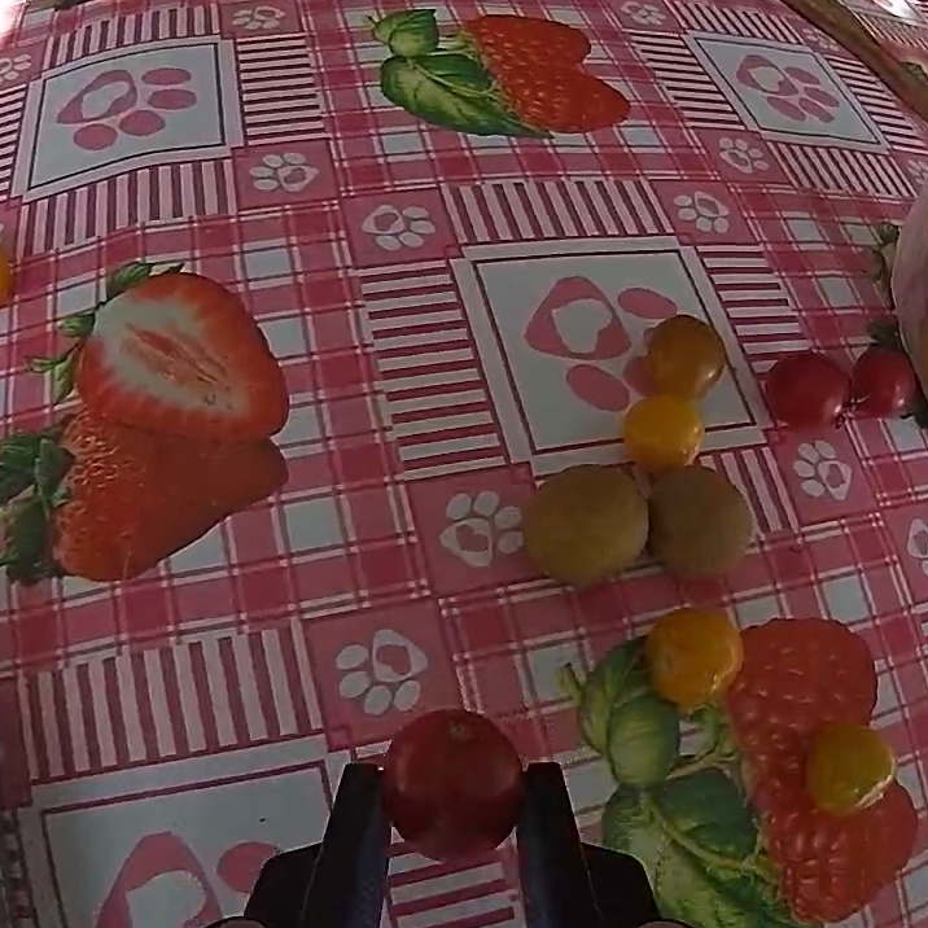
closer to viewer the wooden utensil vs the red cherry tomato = red cherry tomato
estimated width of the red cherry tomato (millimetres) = 20
